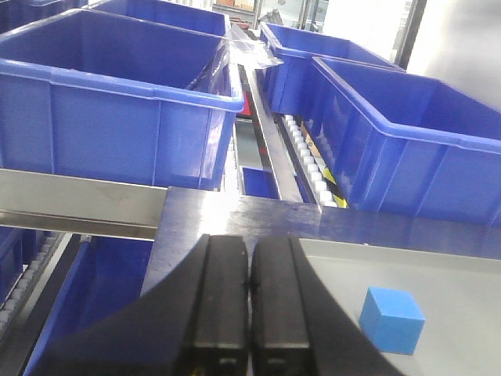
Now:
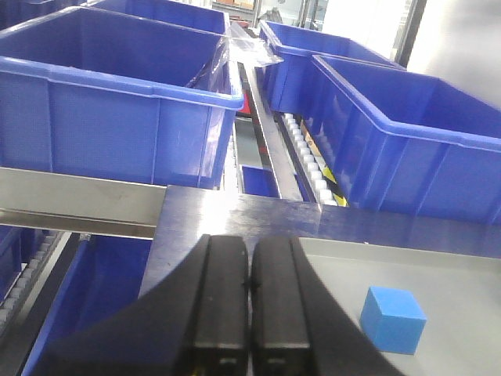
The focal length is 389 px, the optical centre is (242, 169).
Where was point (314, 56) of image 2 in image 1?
[314, 58]
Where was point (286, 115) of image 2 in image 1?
[287, 117]
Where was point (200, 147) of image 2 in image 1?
[200, 149]
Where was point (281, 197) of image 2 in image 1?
[281, 199]
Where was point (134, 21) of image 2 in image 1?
[134, 23]
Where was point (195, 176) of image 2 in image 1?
[195, 178]
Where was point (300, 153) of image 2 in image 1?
[301, 154]
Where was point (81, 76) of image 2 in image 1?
[82, 78]
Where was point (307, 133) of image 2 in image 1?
[307, 135]
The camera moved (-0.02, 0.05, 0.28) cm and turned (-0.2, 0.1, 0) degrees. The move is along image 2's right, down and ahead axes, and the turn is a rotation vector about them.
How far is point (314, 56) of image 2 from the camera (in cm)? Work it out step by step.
Same point in image 1: (314, 58)
Lens distortion: small
With the camera's turn undone = (314, 58) rotated by (0.2, -0.1, 0) degrees = (313, 57)
Shift in x = 313 - 314 = -1 px, too small to triangulate
Depth ≈ 89.4 cm
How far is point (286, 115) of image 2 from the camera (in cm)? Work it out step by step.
Same point in image 1: (287, 117)
Lens distortion: small
With the camera's turn undone = (287, 117) rotated by (0.2, -0.1, 0) degrees = (286, 116)
Shift in y = 116 - 115 = 1 px, too small to triangulate
Depth ≈ 98.5 cm
